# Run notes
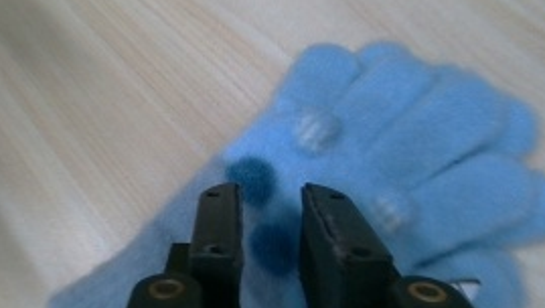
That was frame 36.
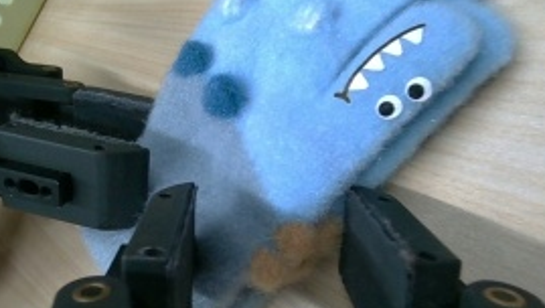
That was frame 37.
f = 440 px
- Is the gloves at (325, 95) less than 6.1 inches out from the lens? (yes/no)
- yes
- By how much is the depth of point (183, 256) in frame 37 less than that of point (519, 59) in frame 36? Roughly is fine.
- 3 inches
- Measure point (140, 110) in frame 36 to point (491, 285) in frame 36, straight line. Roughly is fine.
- ~5 inches
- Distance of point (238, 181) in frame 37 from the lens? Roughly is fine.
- ~5 inches
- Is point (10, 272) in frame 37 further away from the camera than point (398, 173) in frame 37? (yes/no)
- yes
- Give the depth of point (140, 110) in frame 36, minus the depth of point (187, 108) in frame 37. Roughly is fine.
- 1 inch
